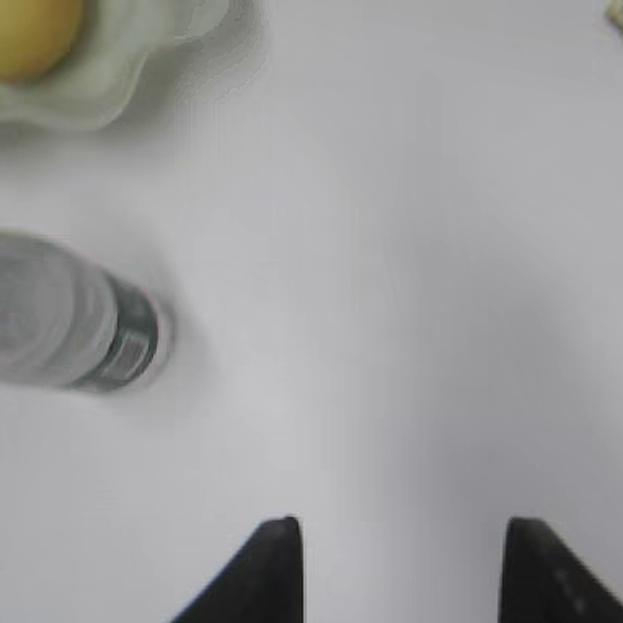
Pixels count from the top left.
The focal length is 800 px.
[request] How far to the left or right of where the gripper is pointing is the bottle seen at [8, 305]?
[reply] 132 mm to the left, approximately.
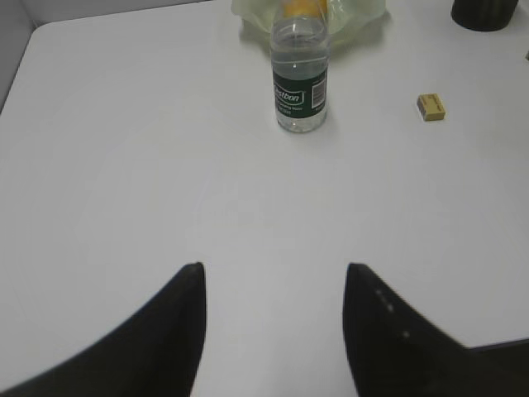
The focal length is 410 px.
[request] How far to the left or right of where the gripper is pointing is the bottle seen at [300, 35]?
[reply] 29 mm to the right, approximately.
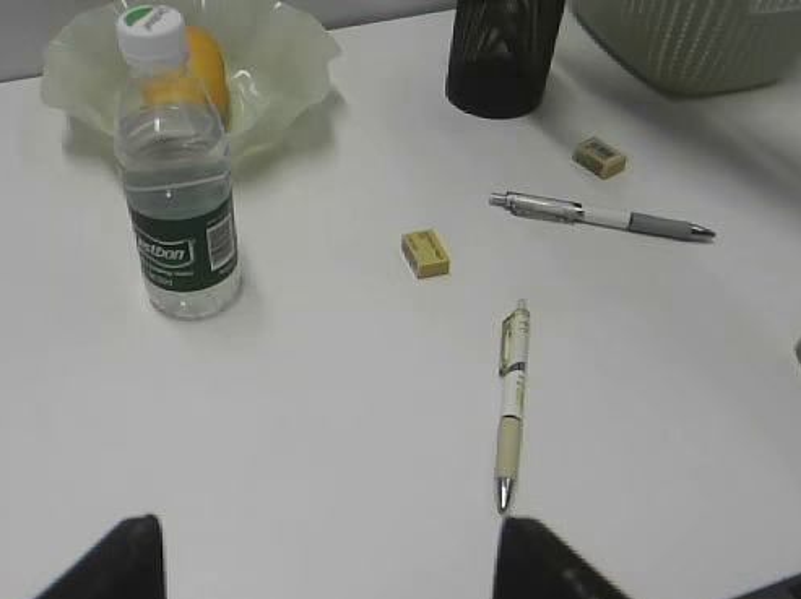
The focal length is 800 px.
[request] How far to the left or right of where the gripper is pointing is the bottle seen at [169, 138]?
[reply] 74 mm to the left, approximately.
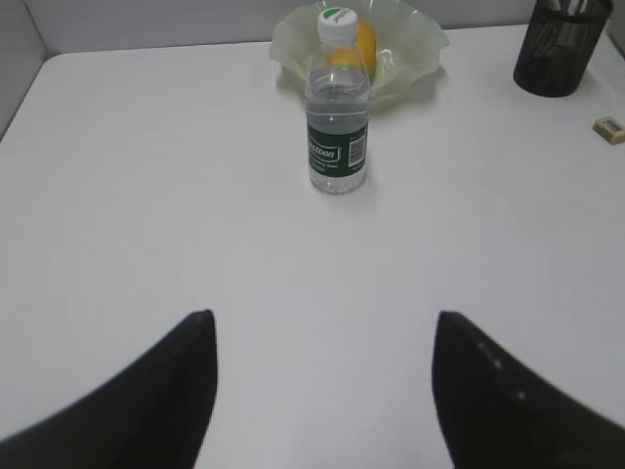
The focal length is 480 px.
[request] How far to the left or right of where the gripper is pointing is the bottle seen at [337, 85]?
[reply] 16 mm to the right, approximately.
